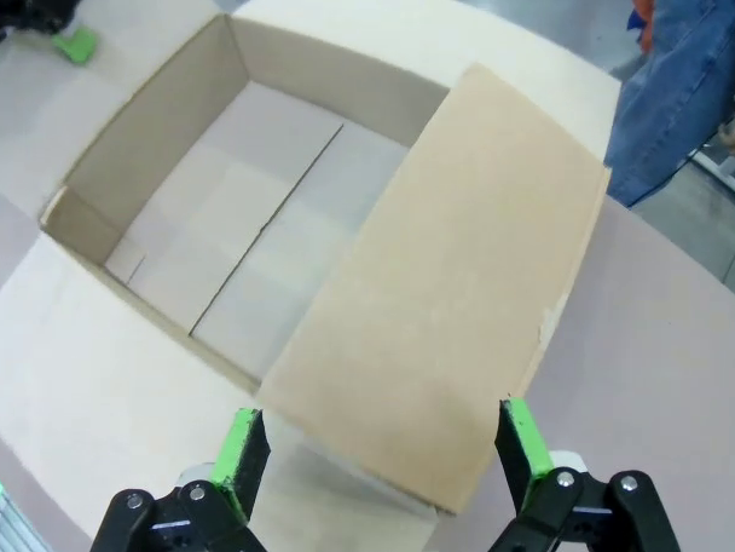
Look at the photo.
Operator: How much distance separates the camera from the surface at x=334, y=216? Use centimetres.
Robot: 37.3cm.
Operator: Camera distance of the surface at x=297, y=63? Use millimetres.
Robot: 366mm.
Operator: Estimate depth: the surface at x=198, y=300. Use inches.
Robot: 13.9in.
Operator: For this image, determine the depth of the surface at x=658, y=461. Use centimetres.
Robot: 29.7cm.
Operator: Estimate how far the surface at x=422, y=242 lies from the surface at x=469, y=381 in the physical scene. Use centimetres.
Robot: 7.6cm.
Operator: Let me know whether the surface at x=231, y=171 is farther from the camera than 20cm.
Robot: Yes.
